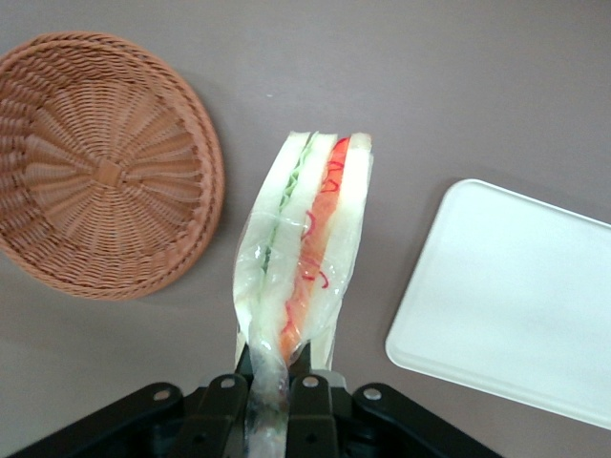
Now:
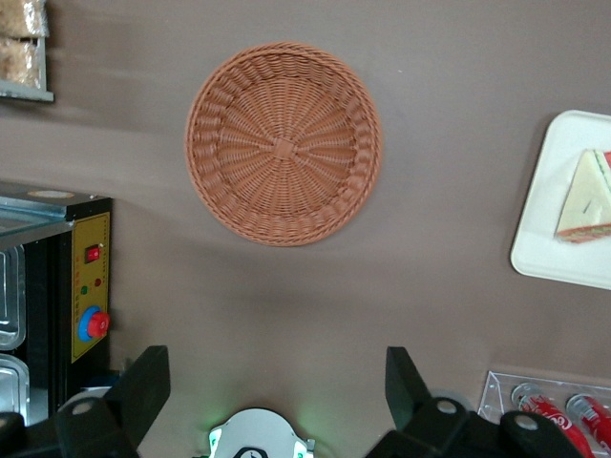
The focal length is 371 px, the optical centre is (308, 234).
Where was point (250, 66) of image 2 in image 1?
[60, 58]
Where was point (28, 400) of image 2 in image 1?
out of view
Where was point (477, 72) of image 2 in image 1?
[366, 112]
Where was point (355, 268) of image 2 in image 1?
[197, 331]
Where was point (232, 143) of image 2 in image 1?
[41, 155]
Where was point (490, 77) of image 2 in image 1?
[381, 121]
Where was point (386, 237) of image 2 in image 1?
hidden
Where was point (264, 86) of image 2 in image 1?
[90, 88]
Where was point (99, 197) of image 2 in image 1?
out of view
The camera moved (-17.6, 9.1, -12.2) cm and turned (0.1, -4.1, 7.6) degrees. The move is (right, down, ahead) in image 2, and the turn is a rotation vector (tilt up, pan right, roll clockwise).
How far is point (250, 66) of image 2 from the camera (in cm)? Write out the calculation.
Match in image 1: (60, 58)
Lens distortion: small
Corrected for the turn = (60, 58) rotated by (-0.1, 4.1, -7.6) degrees = (77, 98)
Shift in x = 77 - 250 = -173 px
Pixels from centre = 77 - 308 = -231 px
Depth = (focal length * move right - pixels from centre * move ahead) / shift = (371 * (-17.6) - (-231) * (-12.2)) / (-173) = (-6529.6 - 2818.2) / (-173) = -9347.8 / (-173) = 54.0 cm
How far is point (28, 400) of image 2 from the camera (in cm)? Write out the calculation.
Match in image 1: out of view, so can't triangulate
Depth by eye ≈ 59.2 cm
